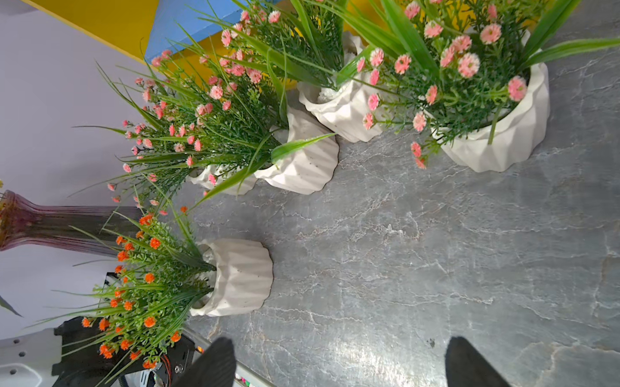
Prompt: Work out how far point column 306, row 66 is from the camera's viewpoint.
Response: Around 25.2 cm

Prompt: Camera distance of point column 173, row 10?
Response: Around 40.4 cm

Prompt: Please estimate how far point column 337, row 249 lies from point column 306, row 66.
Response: Around 18.8 cm

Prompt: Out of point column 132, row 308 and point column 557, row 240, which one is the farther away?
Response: Point column 132, row 308

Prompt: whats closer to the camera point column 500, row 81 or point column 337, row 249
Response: Point column 500, row 81

